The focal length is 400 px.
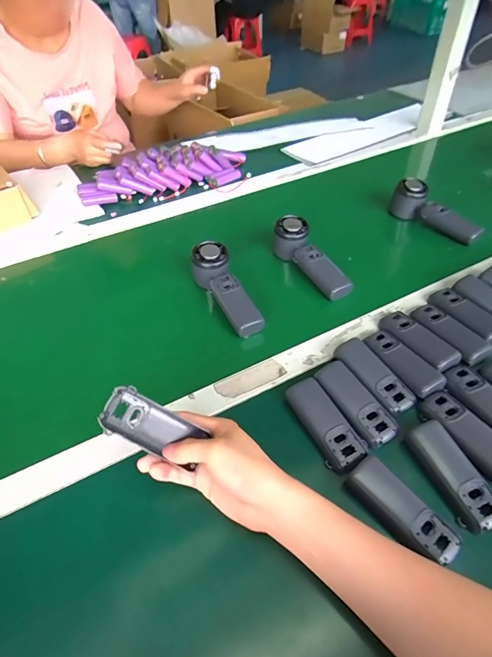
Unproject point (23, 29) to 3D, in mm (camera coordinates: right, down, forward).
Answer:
(-494, -664, 883)

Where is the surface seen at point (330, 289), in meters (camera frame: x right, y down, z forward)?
(0.122, -0.056, 0.577)

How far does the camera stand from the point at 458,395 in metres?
0.455

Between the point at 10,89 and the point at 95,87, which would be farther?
the point at 95,87

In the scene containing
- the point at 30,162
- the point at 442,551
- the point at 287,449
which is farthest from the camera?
the point at 30,162

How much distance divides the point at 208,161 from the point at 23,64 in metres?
0.492

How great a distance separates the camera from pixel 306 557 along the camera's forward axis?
0.336m

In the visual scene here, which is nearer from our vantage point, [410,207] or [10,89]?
[410,207]

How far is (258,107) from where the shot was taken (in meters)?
1.245

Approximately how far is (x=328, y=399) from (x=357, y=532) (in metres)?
0.151

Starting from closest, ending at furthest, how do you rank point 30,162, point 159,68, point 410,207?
1. point 410,207
2. point 30,162
3. point 159,68

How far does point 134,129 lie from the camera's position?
1.463 m

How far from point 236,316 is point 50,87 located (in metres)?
0.841

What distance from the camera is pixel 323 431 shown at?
42.7cm

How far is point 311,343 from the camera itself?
1.749 ft

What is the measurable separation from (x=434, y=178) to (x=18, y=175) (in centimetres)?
96.3

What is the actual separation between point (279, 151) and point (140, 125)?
75.9cm

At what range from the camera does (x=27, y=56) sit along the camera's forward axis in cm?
88.3

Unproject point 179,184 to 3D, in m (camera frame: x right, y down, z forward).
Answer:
(-0.135, -0.293, 0.815)

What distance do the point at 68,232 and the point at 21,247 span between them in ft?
0.265

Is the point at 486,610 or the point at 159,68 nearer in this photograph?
the point at 486,610

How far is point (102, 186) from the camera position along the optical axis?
773mm

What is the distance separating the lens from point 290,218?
2.062 ft
